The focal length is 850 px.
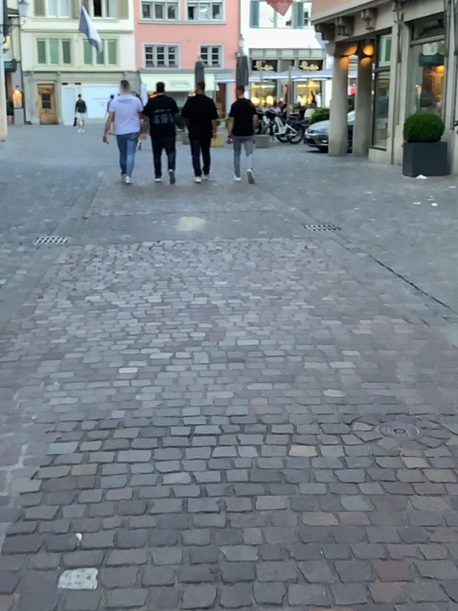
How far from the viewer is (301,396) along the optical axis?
3.88 meters

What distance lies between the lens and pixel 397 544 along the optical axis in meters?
2.56

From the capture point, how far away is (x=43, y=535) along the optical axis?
2.61 metres

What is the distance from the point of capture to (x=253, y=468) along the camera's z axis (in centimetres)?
310

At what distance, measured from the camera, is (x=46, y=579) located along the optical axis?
2.36 meters

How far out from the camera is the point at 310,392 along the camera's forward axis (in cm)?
394

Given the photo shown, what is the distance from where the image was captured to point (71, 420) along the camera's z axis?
3.59 metres

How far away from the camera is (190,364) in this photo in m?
4.36

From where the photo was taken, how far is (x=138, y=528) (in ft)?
8.70
